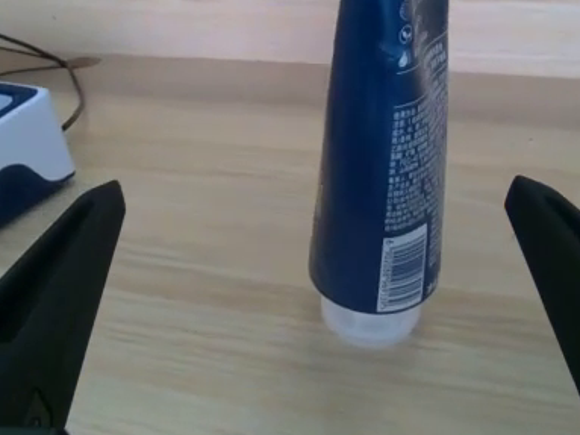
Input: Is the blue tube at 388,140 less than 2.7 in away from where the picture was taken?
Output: No.
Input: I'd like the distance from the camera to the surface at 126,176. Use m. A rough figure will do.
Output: 0.36
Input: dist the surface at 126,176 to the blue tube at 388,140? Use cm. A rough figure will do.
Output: 26
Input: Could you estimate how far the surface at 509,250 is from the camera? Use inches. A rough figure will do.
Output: 11
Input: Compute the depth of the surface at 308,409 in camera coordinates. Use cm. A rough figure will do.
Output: 21
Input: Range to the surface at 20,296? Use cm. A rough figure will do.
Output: 8
